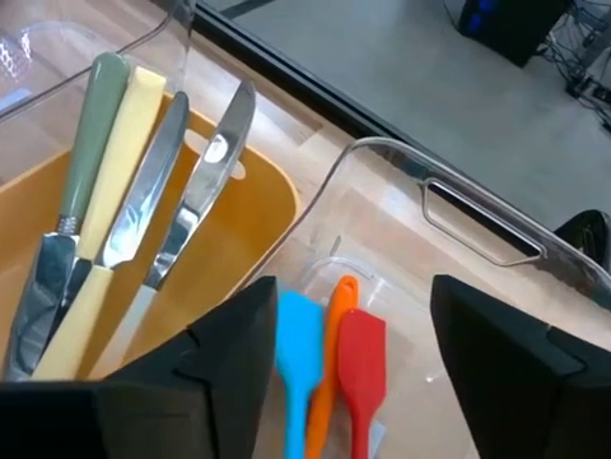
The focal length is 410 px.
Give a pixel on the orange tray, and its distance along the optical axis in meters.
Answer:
[257, 191], 0.246 meters

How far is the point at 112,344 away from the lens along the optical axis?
0.201 m

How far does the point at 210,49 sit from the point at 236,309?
14.96 inches

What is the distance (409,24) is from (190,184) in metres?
2.445

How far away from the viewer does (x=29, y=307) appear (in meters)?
0.216

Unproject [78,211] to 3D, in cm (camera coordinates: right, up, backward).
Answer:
(-12.4, 1.0, -23.1)

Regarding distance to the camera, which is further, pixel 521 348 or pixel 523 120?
pixel 523 120

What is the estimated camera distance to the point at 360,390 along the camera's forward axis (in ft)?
0.753

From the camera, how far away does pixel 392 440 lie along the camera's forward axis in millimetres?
239

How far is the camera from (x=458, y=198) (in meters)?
0.358

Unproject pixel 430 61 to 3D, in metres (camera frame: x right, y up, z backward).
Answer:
(0.661, 0.880, -2.138)

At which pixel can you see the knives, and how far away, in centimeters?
[185,225], 22.1 centimeters

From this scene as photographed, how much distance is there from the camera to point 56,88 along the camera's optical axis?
1.095ft

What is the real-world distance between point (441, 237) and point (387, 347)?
11.1 cm

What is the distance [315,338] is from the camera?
0.244 meters

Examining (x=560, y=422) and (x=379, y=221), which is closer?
(x=560, y=422)

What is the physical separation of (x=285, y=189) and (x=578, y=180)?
208.8cm

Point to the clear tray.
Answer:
(518, 242)

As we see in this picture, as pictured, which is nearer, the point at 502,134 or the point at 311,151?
the point at 311,151

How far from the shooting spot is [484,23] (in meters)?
2.259
